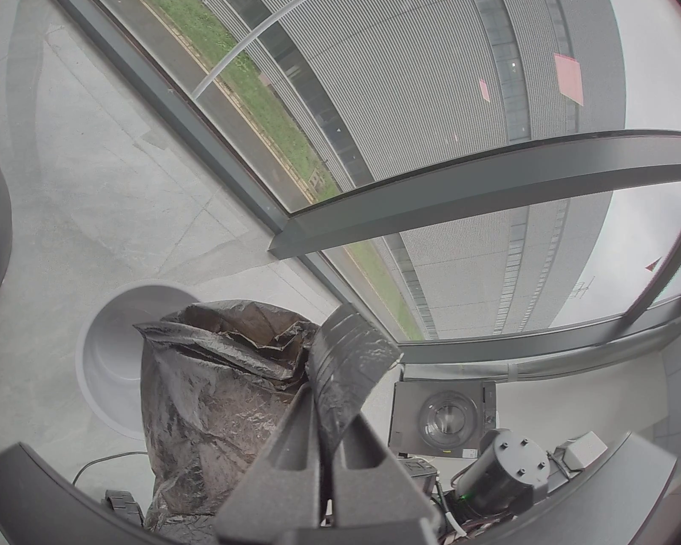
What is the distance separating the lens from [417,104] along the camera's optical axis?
0.436m

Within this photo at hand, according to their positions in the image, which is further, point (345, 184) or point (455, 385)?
point (455, 385)

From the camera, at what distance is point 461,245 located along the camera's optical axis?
824mm

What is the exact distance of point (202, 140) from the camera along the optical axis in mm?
513

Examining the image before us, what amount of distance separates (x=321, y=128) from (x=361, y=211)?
0.834ft

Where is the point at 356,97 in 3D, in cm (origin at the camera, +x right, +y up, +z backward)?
(4.7, 41.8, -44.6)

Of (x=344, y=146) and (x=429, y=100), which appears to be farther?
(x=344, y=146)

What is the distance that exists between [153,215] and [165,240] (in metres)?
0.070

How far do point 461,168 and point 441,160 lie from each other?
61 mm

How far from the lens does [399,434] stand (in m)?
1.563

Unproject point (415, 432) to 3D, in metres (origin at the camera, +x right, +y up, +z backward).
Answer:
(0.625, -1.288, -1.515)

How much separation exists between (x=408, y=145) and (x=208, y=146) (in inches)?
22.56

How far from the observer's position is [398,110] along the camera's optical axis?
456 mm

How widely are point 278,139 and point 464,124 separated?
50.4cm

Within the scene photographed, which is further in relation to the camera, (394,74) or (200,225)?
(200,225)

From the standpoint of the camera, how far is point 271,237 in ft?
2.580

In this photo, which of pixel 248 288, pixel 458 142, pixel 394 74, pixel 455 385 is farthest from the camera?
pixel 455 385

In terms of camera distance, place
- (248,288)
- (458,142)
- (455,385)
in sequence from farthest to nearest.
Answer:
(455,385), (248,288), (458,142)

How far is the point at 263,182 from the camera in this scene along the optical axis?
0.702 metres

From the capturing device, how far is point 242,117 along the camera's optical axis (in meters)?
0.510

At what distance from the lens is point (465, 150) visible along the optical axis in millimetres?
506

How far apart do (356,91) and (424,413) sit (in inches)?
80.09

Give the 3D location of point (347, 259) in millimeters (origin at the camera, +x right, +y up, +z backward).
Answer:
(30, 57, -982)
